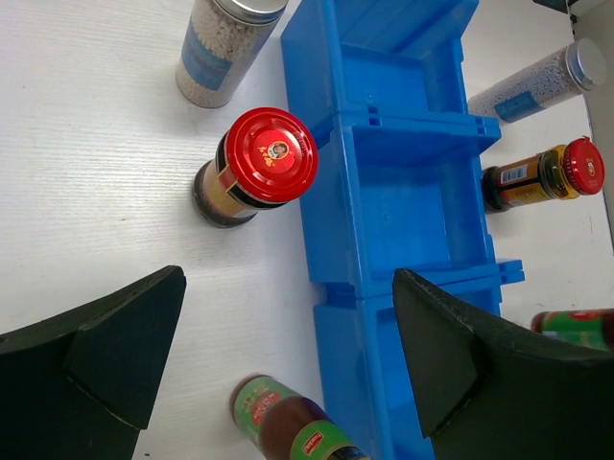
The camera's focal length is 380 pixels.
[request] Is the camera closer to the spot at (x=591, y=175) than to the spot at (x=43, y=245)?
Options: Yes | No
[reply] No
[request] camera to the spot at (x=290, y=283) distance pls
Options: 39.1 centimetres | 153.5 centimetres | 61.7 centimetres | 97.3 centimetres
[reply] 39.1 centimetres
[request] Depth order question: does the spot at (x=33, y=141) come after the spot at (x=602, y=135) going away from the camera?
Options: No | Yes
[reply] No
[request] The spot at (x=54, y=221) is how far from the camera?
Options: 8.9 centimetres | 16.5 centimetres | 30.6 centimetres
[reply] 30.6 centimetres
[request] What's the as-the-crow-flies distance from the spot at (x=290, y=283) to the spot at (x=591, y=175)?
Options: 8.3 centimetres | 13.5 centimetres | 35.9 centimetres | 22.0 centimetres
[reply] 35.9 centimetres
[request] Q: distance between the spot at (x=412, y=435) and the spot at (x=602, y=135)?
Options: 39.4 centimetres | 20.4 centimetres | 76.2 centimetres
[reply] 76.2 centimetres
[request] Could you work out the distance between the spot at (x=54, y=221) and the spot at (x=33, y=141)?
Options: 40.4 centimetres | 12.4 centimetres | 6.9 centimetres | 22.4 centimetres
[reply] 6.9 centimetres
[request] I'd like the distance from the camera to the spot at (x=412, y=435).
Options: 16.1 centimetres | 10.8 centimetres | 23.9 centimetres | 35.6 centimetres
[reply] 35.6 centimetres
